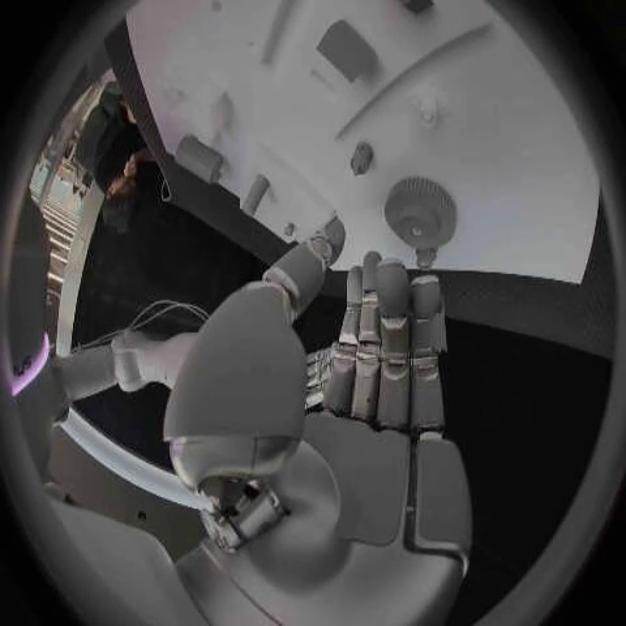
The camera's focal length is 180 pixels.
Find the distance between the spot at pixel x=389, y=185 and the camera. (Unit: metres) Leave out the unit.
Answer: 0.122
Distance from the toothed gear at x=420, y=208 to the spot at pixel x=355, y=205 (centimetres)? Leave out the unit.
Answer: 7.2
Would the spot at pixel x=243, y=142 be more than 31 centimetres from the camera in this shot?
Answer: No
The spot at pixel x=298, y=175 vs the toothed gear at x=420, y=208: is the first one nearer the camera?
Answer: No
